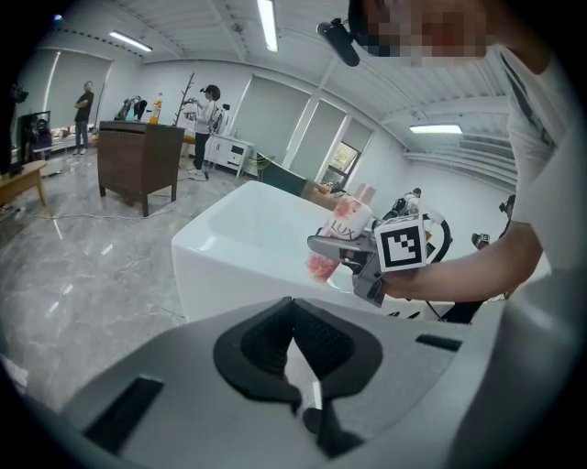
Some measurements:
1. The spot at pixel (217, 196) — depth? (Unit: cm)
Its depth is about 180.4 cm.
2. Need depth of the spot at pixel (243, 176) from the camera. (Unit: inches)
About 131.7 in.
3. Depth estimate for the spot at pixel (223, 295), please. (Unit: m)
Close to 0.278 m.
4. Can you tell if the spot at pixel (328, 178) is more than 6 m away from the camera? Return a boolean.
false
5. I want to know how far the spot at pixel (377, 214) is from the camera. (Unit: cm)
Roughly 420.7 cm.
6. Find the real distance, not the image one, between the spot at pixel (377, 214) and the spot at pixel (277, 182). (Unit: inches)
About 136.0 in, straight-line.
